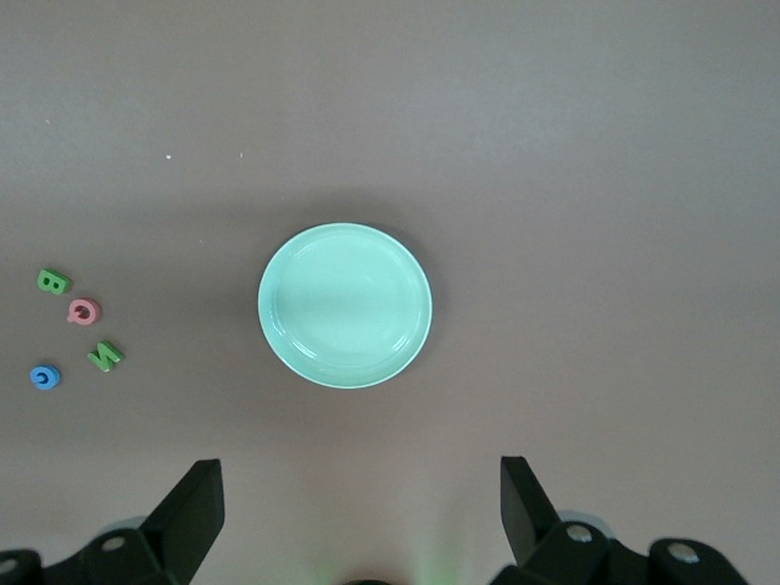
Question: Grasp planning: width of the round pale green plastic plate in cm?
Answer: About 19.8 cm.

